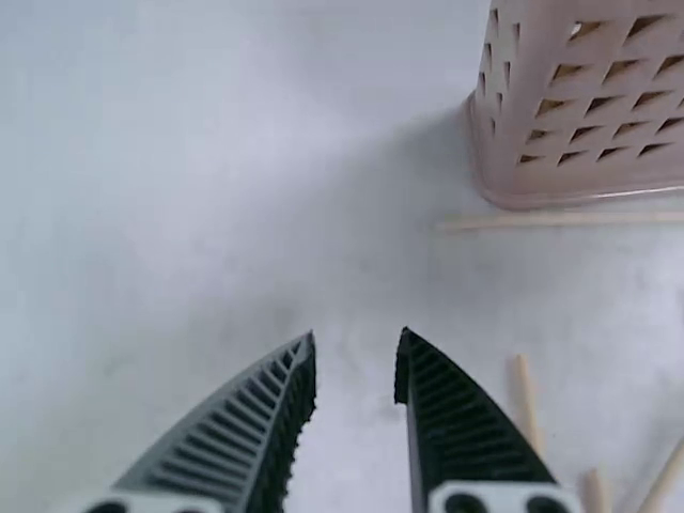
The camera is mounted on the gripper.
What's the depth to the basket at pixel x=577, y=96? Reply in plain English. The camera is separated from the basket at pixel x=577, y=96 by 15.2cm.
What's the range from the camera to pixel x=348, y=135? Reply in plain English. Pixel x=348, y=135 has a depth from the camera of 23.8cm.
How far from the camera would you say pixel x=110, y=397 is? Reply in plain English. Along the camera's viewing axis, pixel x=110, y=397 is 20.1cm out.
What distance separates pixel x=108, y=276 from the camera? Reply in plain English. The distance from the camera to pixel x=108, y=276 is 22.3cm.
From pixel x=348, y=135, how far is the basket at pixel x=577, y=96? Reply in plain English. From pixel x=348, y=135 to the basket at pixel x=577, y=96 it is 11.2cm.
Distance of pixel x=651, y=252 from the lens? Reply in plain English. From the viewpoint of this photo, pixel x=651, y=252 is 19.8cm away.
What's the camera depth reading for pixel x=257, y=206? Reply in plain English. From the lens, pixel x=257, y=206 is about 22.8cm away.
